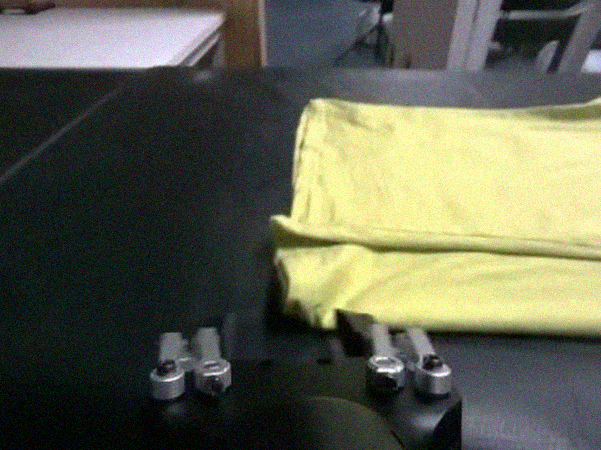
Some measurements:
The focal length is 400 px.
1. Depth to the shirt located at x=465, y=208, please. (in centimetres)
It's roughly 34.3 cm from the lens.
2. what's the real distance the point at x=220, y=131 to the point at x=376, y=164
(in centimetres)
approx 19.1 cm
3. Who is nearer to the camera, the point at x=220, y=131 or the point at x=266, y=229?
I'd say the point at x=266, y=229.
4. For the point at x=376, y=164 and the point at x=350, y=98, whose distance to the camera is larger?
The point at x=350, y=98 is the farther one.
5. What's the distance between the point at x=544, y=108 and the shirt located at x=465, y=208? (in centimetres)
Approximately 23.9 cm.
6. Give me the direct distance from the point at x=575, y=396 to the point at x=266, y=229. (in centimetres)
It's about 21.9 cm.
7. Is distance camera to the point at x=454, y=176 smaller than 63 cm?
Yes.
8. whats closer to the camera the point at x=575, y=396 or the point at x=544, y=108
Looks like the point at x=575, y=396.
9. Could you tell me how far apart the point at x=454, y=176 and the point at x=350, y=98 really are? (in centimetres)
Straight line: 22.1 cm.
